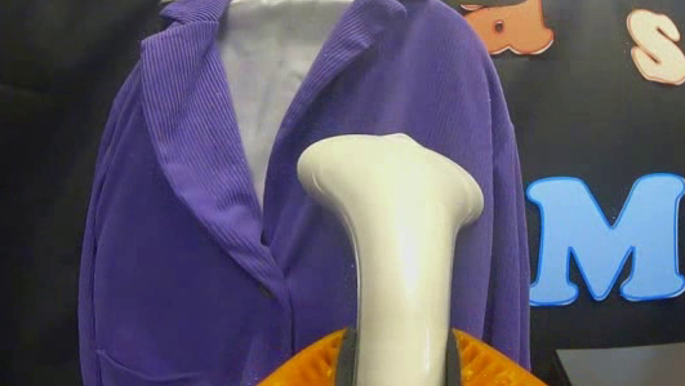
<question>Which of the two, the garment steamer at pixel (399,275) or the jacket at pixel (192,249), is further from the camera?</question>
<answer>the jacket</answer>
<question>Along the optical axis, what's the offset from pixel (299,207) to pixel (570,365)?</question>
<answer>153 mm</answer>
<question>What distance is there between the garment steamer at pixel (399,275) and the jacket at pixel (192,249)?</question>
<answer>197 mm</answer>
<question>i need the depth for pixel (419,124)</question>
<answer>283 mm</answer>
